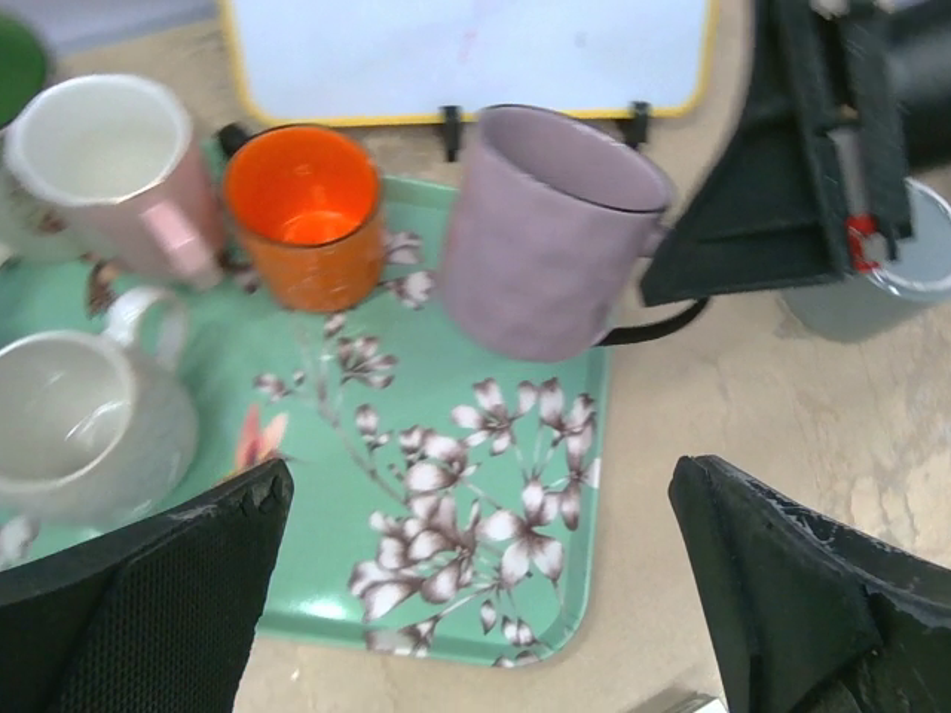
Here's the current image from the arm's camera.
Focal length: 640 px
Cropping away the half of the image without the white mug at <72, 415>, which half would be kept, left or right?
left
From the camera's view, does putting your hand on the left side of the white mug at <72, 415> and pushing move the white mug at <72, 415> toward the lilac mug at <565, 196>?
yes
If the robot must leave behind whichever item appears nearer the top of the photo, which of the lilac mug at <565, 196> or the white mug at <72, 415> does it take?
the white mug
